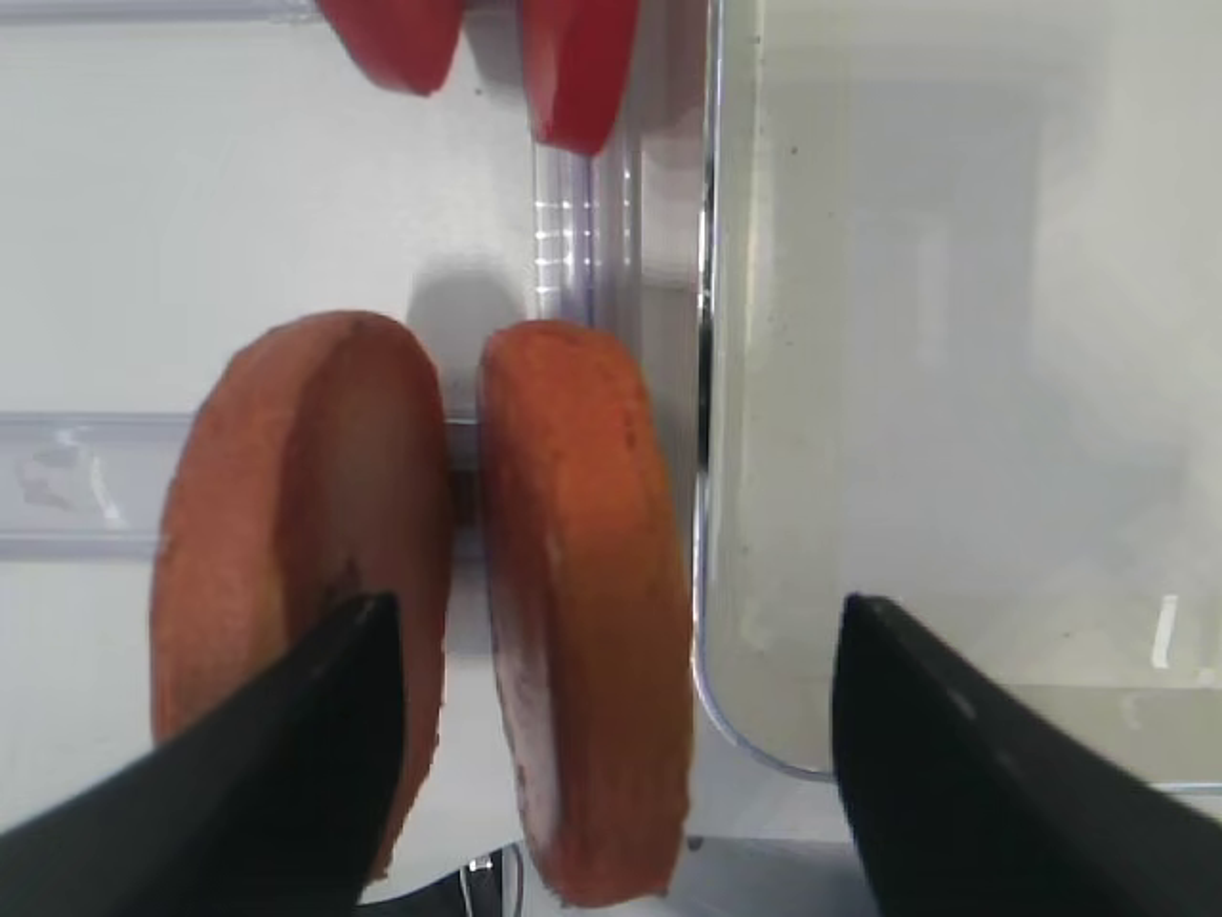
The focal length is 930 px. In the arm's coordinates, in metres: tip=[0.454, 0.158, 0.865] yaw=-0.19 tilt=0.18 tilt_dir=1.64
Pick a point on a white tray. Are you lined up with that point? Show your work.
White tray: pixel (718, 478)
Where the gripper would land: (621, 633)
Offset right in the picture: about 0.019 m
Offset up in the picture: about -0.002 m
Picture right, in the arm's axes = (cos(yaw), sin(yaw)) = (cos(-0.19), sin(-0.19)) = (0.982, -0.189)
Picture up, in the arm's axes = (-sin(yaw), cos(yaw)) = (0.189, 0.982)
Move = offset right * picture right + offset up * picture up = 0.019 * (0.982, -0.189) + (-0.002) * (0.189, 0.982) = (0.018, -0.006) m
Goal = tip + move = (0.454, 0.158) + (0.018, -0.006) = (0.472, 0.152) m
Length of the move = sqrt(0.018^2 + (-0.006)^2) = 0.019 m
Lined up (within 0.02 m)? 0.019 < 0.02, so yes
